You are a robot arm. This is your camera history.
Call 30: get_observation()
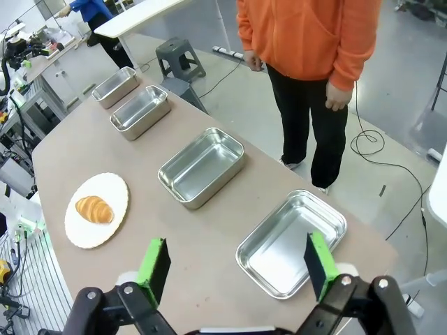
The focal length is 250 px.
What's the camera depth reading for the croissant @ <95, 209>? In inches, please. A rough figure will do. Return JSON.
{"answer_in": 22}
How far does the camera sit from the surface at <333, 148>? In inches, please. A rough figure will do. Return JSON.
{"answer_in": 43}
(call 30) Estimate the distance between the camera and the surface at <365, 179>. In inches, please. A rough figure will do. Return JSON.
{"answer_in": 53}
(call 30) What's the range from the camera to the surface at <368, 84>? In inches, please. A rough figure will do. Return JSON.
{"answer_in": 69}
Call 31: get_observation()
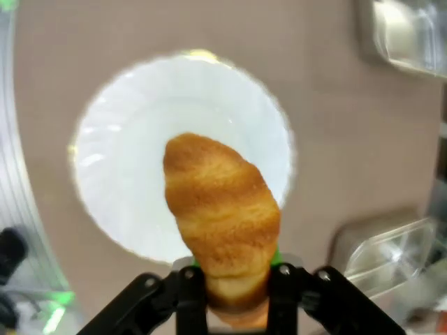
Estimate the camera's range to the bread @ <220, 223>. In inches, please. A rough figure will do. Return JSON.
{"answer_in": 4}
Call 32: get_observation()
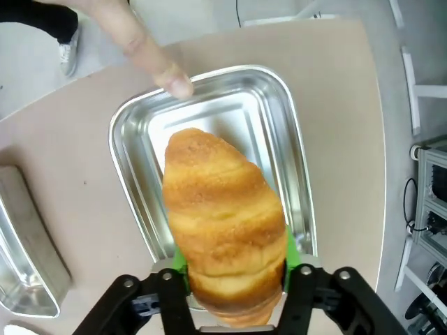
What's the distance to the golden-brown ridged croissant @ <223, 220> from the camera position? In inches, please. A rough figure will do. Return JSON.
{"answer_in": 4}
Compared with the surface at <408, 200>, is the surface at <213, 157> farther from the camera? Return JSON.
{"answer": false}
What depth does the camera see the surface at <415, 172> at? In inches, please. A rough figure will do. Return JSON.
{"answer_in": 46}
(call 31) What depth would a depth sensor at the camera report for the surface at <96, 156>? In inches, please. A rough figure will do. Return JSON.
{"answer_in": 9}
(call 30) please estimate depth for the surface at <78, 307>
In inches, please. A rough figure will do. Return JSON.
{"answer_in": 3}
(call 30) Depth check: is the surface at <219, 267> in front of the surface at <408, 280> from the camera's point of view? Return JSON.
{"answer": true}
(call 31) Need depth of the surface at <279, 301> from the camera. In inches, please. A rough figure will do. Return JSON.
{"answer_in": 3}
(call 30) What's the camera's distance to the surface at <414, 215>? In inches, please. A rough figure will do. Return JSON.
{"answer_in": 45}
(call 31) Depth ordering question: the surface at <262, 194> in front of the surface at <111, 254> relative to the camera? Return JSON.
{"answer": true}
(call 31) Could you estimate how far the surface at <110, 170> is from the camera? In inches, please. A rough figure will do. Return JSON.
{"answer_in": 9}
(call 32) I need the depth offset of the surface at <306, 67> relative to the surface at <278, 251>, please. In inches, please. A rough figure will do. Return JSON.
{"answer_in": 4}
